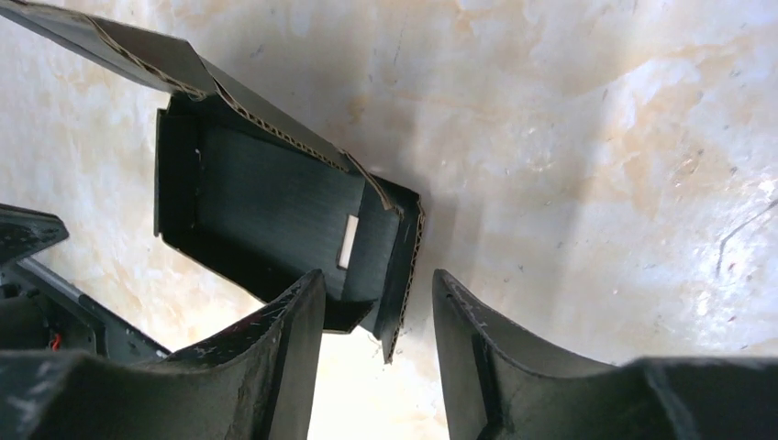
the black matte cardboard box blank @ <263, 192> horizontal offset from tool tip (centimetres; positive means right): -7
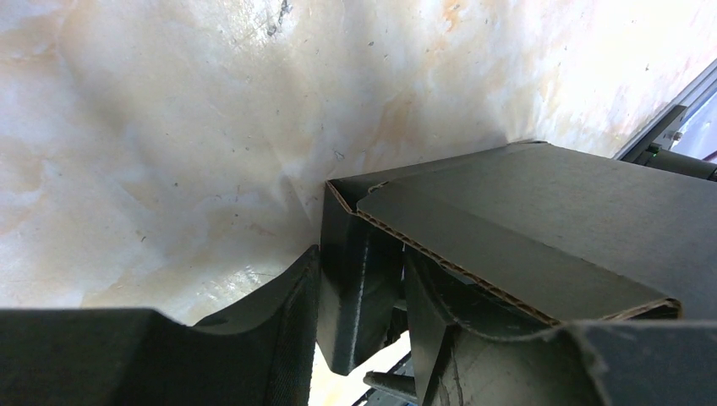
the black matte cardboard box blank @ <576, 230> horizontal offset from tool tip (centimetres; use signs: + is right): +7
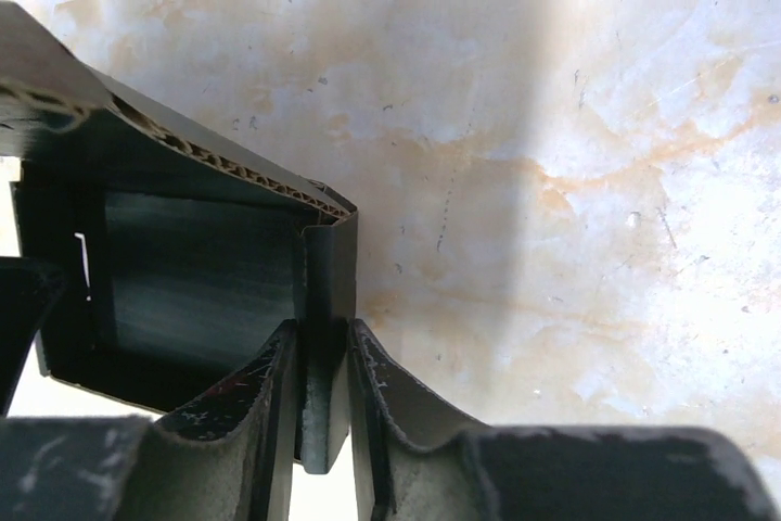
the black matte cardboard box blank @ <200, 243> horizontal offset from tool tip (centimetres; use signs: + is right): -4
